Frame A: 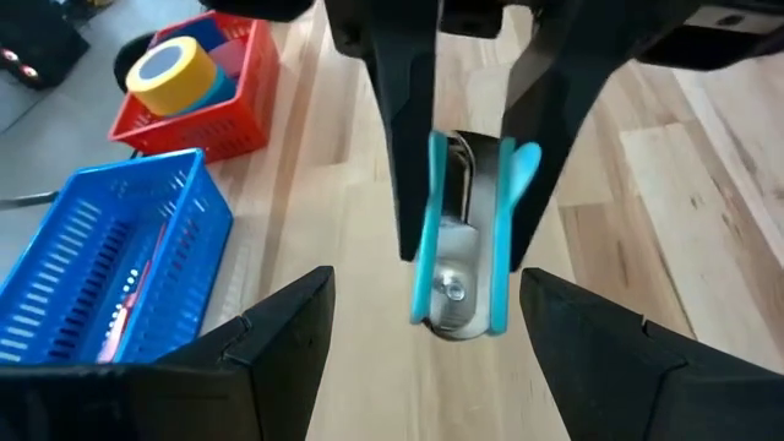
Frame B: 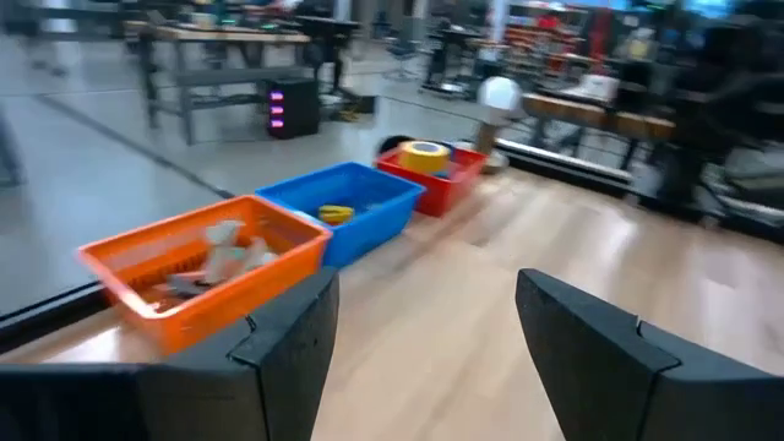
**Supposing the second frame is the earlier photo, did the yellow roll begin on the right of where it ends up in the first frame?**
yes

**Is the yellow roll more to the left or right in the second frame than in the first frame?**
right

